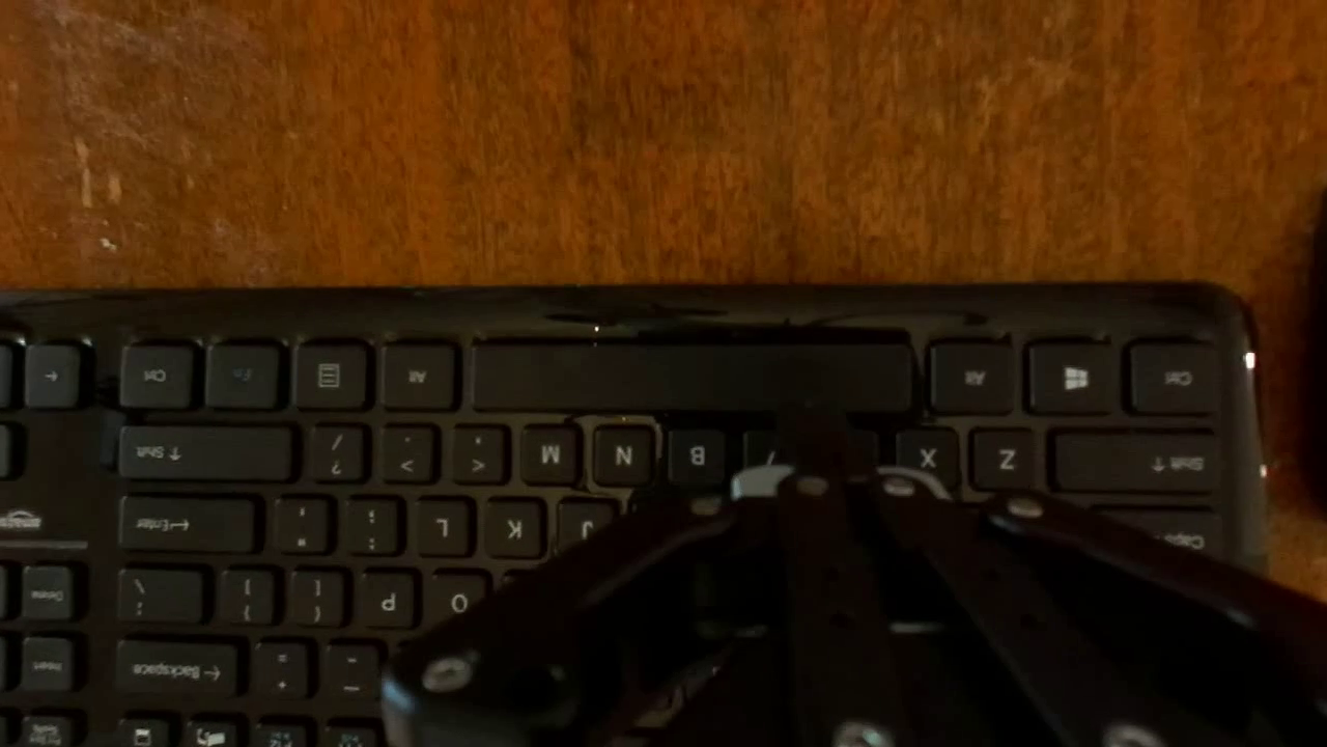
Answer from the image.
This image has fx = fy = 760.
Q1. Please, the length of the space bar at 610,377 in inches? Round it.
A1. At its longest, the space bar at 610,377 measures roughly 4 inches.

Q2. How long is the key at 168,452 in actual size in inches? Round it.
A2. In real life, the key at 168,452 is about 2 inches long.

